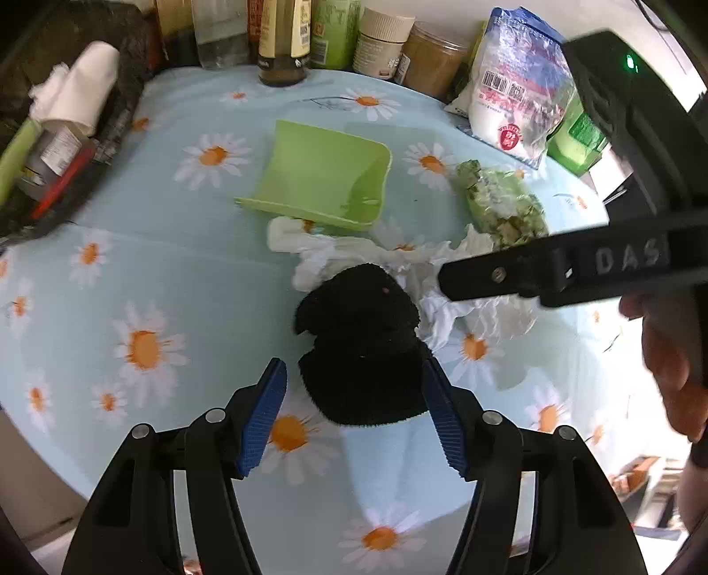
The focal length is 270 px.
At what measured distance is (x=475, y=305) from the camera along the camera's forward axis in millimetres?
142

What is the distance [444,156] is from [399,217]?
0.091 m

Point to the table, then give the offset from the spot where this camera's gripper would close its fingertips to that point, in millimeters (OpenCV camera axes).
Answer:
(212,265), offset (-91, -55, 25)

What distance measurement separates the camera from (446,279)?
0.120m

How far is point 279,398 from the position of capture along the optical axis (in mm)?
106

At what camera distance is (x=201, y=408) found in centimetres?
13.2

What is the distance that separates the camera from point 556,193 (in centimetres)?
24.5

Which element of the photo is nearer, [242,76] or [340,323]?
[340,323]

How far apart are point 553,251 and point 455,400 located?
0.057 metres

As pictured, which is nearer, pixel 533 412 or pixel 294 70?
pixel 533 412

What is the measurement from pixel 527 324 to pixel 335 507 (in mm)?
162

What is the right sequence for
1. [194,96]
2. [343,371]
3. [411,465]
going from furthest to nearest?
[194,96] > [411,465] > [343,371]

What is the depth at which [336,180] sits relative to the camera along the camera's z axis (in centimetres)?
17.6

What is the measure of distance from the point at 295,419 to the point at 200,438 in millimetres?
85

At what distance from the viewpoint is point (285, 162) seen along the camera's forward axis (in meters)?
0.174

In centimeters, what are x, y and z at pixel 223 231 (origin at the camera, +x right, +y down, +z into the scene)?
(-8.8, -4.3, 16.3)

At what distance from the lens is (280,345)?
0.496ft

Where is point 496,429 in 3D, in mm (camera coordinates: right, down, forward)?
(42, 40, 67)
